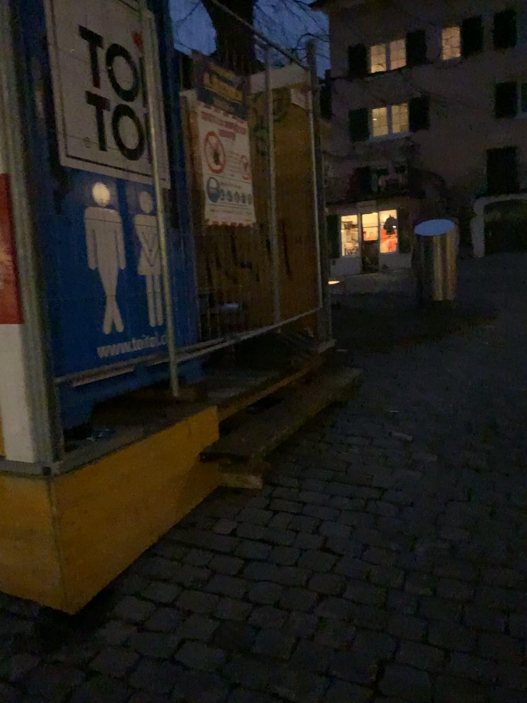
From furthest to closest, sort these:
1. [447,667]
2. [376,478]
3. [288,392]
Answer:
[288,392]
[376,478]
[447,667]

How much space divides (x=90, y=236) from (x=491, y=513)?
212cm

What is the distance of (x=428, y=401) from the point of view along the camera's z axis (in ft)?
13.5

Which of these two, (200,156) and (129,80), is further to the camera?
(200,156)

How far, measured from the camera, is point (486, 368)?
187 inches

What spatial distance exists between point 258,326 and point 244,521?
142cm

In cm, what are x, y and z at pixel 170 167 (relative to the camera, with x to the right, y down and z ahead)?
(-46, -87, 289)

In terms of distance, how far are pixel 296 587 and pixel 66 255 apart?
1529mm

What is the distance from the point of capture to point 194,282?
304 centimetres

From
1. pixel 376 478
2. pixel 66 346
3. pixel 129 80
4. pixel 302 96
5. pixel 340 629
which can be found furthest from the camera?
pixel 302 96

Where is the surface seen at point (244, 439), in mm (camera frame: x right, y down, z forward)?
(-92, 491, 2990)

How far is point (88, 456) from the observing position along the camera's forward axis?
2184 mm

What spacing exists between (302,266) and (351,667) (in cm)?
318

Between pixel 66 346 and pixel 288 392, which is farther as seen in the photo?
pixel 288 392

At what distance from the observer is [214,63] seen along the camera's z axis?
3.12m

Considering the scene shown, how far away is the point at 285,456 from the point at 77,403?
51.0 inches

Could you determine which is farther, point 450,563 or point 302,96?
point 302,96

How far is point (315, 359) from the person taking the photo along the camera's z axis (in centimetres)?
437

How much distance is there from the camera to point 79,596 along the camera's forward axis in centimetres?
212

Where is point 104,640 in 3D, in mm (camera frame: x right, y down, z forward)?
(-527, 987, 1939)

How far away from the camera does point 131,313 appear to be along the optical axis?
8.66ft

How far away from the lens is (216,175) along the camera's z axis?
3.16 metres

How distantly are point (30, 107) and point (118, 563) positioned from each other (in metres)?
1.70
